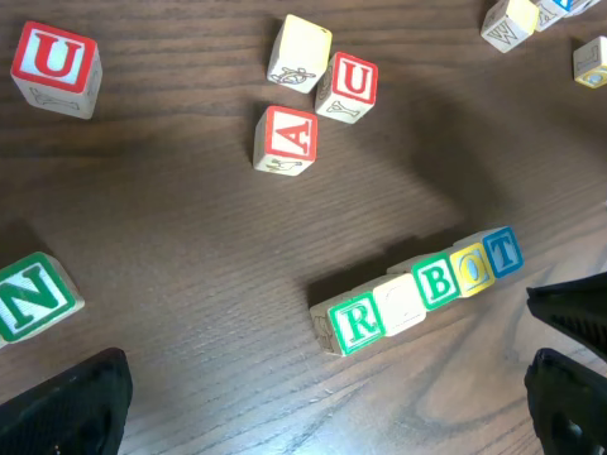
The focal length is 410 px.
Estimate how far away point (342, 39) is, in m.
0.29
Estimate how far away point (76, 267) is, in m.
0.21
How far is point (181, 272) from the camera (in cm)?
22.8
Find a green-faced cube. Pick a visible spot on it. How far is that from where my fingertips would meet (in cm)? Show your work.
Where the fingertips would meet: pixel (321, 373), depth ≈ 9.5 cm
Green-faced cube: pixel (25, 296), depth ≈ 17.3 cm
Forward = object depth − fingertip depth = 17.3 − 9.5 = 7.8 cm
Right of the fingertips ≈ -12.7 cm
Down from the fingertips ≈ -0.5 cm
Straight-line distance = √(forward² + right² + down²) = √(7.8² + (-12.7)² + (-0.5)²) = 14.9 cm
